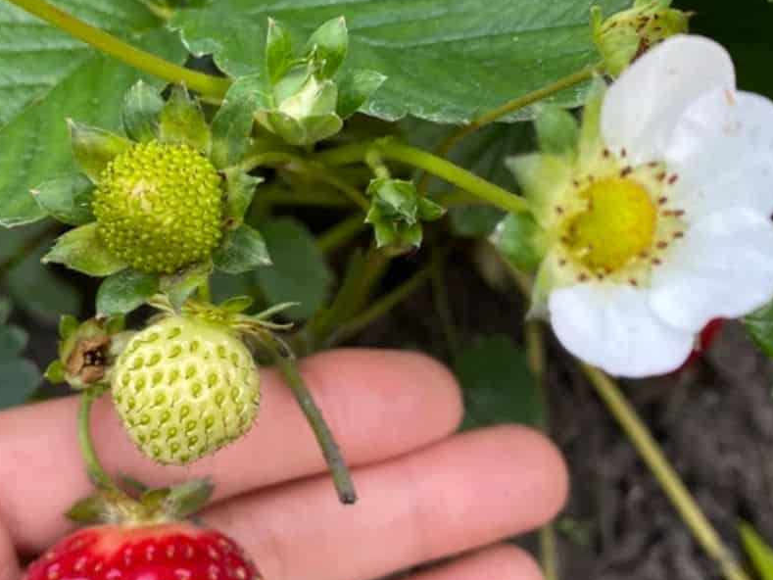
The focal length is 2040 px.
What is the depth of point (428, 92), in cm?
27.0
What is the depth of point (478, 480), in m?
0.350
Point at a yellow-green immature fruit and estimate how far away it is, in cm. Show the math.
Location: (185, 387)
Opposite edges: (149, 458), (224, 315)
Size in pixels = √((224 − 149)² + (458 − 315)²) = 161 px
True size ≈ 2.0 cm
Distance = focal length × true size ÷ size in pixels = 2040 × 2.0 ÷ 161 = 25.3 cm
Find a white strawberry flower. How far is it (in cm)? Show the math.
Location: (659, 209)
Opposite edges: (597, 365), (719, 48)
Size in pixels = √((719 − 597)² + (365 − 48)²) = 340 px
True size ≈ 4.0 cm
Distance = focal length × true size ÷ size in pixels = 2040 × 4.0 ÷ 340 = 24.0 cm
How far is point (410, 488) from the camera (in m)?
0.347
